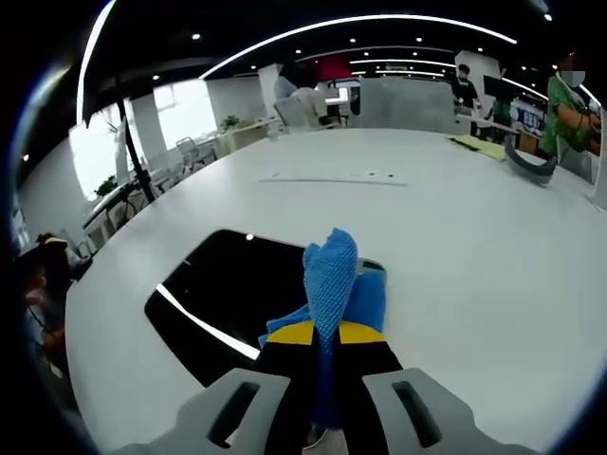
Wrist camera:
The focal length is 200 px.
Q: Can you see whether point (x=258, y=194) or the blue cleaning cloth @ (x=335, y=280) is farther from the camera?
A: point (x=258, y=194)
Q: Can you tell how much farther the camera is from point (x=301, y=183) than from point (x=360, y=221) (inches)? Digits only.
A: 4.8
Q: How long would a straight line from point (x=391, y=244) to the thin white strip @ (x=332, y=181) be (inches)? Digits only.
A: 7.3
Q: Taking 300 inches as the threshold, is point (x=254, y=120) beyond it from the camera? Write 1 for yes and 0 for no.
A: 0
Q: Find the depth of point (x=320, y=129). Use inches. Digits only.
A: 63.1
